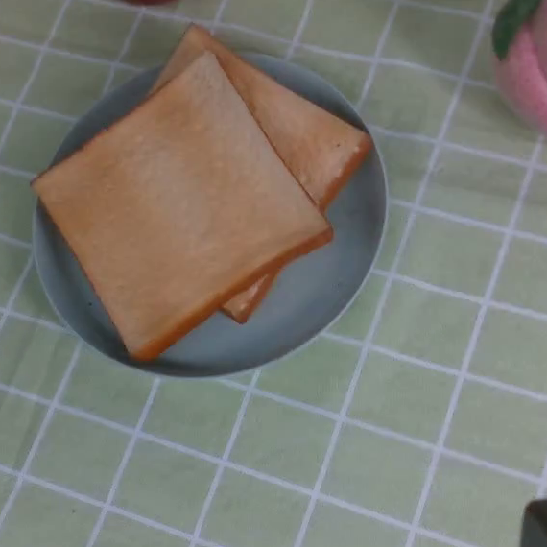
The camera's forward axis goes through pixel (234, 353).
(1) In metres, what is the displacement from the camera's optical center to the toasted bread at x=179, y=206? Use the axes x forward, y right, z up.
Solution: [0.427, -0.027, 0.072]
